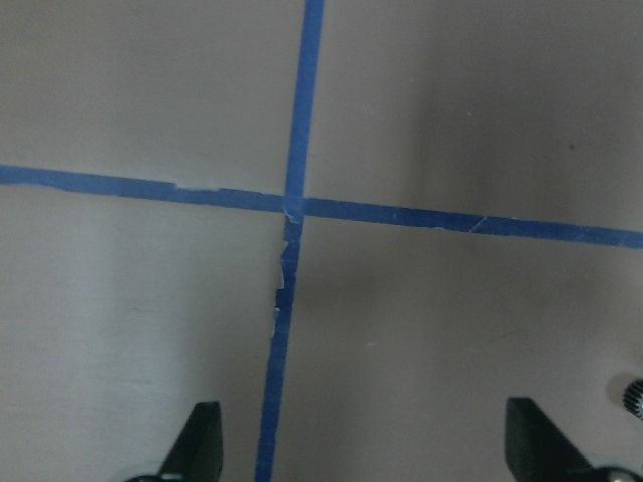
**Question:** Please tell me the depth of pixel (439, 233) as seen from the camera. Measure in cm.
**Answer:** 25.2 centimeters

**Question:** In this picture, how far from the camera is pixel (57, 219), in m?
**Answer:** 0.232 meters

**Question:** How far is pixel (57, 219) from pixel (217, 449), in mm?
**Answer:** 155 millimeters

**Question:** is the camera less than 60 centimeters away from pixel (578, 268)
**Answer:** yes

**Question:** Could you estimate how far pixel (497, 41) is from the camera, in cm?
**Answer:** 24.3 centimeters

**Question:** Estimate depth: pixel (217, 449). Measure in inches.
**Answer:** 5.6 inches

